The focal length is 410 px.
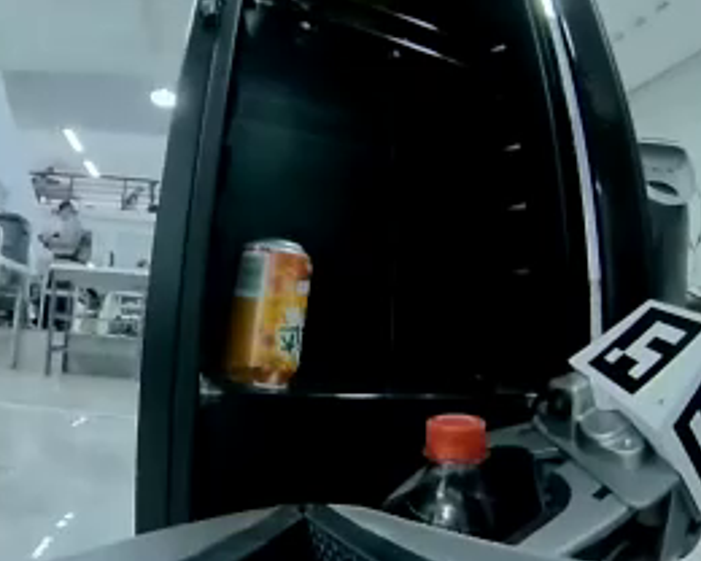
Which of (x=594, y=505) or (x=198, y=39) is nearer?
(x=594, y=505)

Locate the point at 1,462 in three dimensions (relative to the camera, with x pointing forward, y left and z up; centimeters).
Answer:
(67.3, 78.4, -41.4)

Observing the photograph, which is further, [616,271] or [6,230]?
[6,230]

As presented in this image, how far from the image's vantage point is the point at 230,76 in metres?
0.258

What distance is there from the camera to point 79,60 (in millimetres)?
3261

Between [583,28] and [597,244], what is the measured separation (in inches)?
9.89

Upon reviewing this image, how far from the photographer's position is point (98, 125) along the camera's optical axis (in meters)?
3.538

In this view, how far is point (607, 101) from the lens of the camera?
1.233 feet

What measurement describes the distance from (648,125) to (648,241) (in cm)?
390.9

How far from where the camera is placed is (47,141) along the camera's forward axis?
3523mm

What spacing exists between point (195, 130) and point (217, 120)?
0.016 metres

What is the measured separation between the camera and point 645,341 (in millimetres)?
195

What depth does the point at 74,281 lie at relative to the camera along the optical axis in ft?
8.746

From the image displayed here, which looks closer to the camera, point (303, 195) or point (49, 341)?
point (303, 195)

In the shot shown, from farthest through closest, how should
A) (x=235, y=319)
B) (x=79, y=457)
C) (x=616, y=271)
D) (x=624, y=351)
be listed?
(x=79, y=457)
(x=616, y=271)
(x=235, y=319)
(x=624, y=351)

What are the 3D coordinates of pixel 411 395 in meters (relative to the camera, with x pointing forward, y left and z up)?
(0.318, -0.050, -0.091)

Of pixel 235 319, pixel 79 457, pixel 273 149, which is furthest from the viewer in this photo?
pixel 79 457

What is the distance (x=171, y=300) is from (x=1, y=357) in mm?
3664

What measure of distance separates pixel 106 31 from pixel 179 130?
4.037 m

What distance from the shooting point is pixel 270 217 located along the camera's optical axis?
0.536m

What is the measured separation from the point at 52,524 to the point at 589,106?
922 mm

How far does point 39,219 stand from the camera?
344.3 cm

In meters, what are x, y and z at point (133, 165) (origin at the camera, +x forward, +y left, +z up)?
(3.755, 2.210, 1.211)
